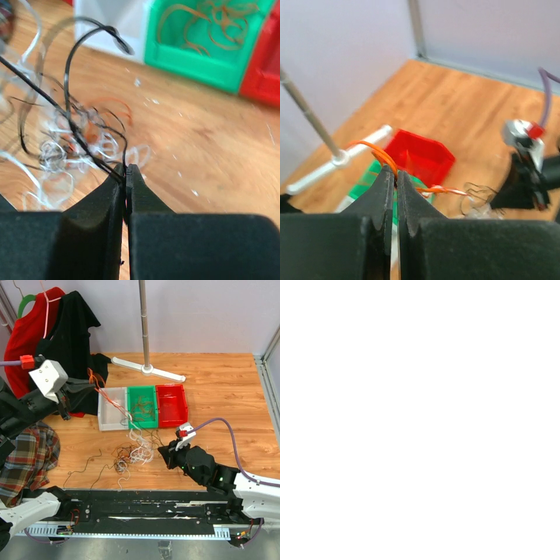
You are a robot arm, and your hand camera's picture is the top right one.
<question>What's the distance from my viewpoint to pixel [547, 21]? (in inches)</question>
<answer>~30.4 inches.</answer>
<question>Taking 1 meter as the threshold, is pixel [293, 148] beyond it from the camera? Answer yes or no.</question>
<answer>No.</answer>
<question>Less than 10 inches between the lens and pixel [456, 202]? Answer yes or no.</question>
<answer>No.</answer>
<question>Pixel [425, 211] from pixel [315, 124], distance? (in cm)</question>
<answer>~59.2 centimeters.</answer>
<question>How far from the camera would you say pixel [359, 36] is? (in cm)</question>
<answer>~82.9 centimeters.</answer>
